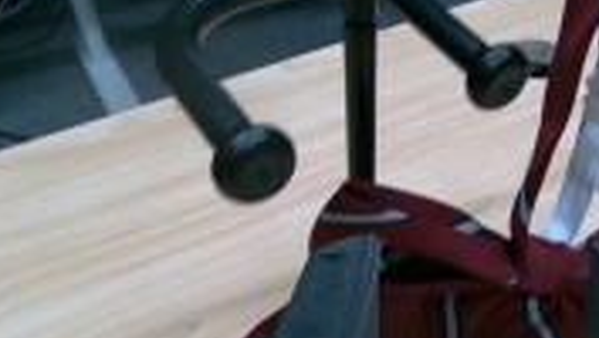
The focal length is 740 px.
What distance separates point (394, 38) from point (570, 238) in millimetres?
322

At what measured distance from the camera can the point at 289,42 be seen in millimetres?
1751

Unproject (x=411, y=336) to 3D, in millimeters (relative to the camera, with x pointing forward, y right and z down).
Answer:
(217, 34, 51)

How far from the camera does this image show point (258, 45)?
5.740ft

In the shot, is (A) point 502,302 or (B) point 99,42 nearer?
(A) point 502,302

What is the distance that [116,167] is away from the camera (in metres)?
0.421

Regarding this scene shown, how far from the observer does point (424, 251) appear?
0.186m

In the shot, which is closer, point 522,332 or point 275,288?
point 522,332

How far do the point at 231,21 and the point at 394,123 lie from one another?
1.448m

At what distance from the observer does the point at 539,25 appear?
1.666 feet

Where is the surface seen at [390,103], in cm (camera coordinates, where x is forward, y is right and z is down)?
(44.9, 5.7, -3.9)

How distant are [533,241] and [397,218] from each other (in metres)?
0.048

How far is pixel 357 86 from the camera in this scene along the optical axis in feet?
0.608

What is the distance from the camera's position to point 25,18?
1919mm

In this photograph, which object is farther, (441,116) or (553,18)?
(553,18)

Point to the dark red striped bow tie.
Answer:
(489, 299)

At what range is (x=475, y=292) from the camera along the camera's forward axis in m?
0.207

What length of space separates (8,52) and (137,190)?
1532 mm
